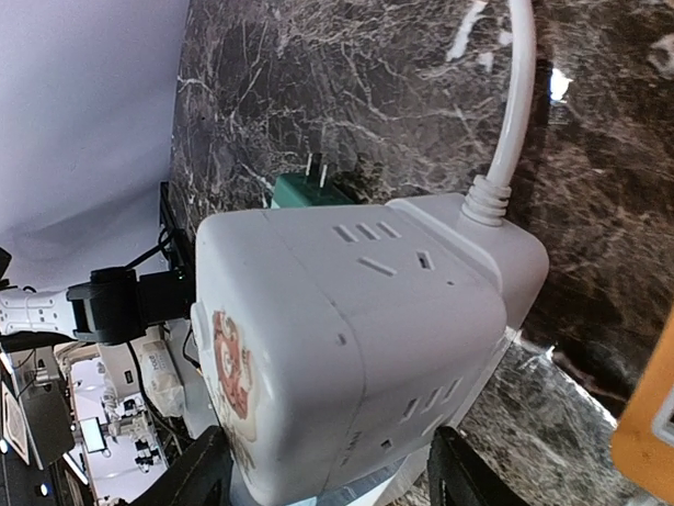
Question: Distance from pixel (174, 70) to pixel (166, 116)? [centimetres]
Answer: ~7.2cm

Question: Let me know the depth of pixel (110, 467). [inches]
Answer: 104.9in.

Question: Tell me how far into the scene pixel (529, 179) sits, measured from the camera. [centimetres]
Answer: Roughly 10.5cm from the viewpoint.

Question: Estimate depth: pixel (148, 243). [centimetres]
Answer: It's 62.1cm away.

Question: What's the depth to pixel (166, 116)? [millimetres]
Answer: 502mm, roughly.

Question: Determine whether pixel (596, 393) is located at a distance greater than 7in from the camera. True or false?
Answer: false

